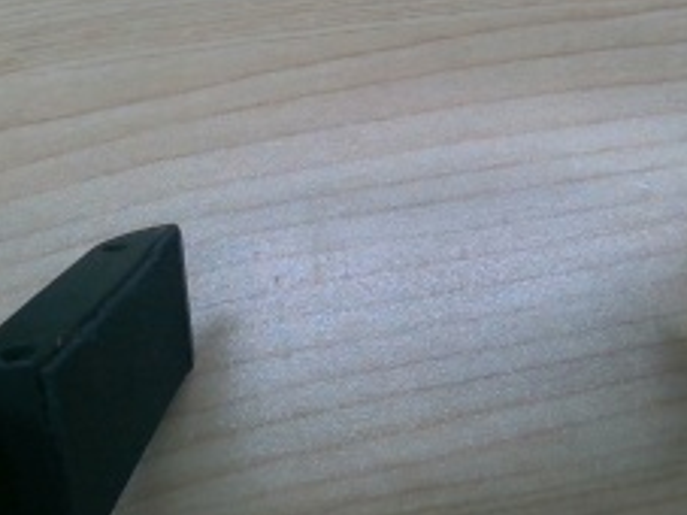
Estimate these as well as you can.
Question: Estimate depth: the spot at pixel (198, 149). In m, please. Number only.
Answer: 0.121

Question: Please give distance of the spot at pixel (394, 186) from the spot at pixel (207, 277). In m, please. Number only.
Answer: 0.036

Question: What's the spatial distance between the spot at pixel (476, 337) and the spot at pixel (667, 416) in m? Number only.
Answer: 0.030

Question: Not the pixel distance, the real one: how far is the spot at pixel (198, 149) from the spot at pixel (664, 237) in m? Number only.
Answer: 0.083

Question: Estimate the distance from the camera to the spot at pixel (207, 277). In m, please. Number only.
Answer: 0.110

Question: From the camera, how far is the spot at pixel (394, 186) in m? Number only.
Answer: 0.116

